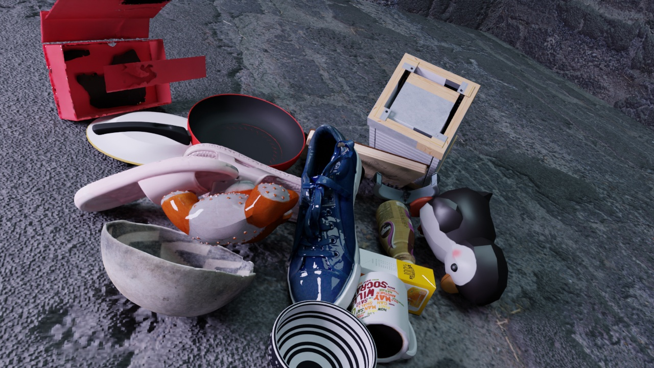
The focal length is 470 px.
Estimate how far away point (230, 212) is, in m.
0.587
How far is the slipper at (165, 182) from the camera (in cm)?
64.6
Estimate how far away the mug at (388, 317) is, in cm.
61.6
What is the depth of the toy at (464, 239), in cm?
75.8
